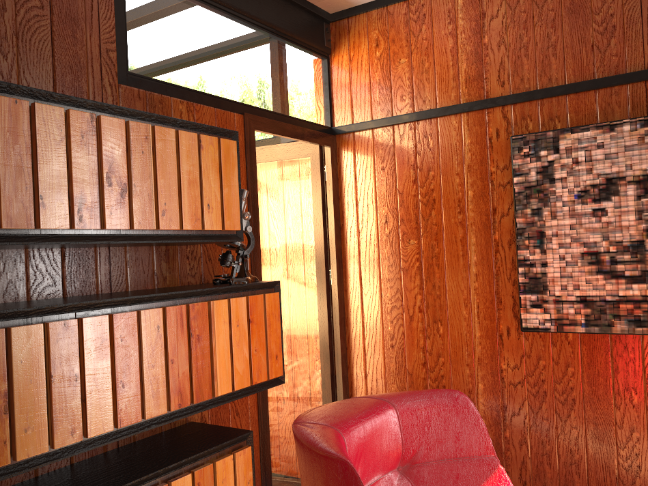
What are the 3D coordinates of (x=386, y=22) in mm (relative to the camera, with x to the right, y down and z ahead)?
(319, -1118, 3079)

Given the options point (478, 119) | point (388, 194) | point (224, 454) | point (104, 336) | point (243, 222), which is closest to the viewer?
point (104, 336)

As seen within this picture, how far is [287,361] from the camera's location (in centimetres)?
333

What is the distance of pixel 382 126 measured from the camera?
3.09 metres

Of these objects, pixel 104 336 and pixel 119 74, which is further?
pixel 119 74

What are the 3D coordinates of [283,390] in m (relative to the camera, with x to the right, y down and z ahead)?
(-0.23, 0.81, 3.34)

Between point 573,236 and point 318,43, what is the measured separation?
1603 mm

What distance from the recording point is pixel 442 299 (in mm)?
2932

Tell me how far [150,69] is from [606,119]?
1845 mm

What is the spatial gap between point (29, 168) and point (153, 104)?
32.3 inches

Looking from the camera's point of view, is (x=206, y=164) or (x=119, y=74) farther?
(x=119, y=74)

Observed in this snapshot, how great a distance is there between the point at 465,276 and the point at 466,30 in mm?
1158

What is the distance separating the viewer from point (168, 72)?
231 cm

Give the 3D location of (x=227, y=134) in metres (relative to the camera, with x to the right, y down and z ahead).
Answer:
(-0.34, -0.38, 2.10)

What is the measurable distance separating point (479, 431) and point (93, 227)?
1107 mm

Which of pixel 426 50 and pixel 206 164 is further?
pixel 426 50

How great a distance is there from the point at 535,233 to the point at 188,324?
61.8 inches

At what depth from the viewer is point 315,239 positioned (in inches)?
128

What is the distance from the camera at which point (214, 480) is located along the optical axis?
1.94m

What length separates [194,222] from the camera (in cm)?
192

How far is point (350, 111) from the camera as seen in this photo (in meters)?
3.20

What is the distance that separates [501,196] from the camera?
277 centimetres

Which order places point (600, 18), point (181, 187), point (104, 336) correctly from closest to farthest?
point (104, 336)
point (181, 187)
point (600, 18)
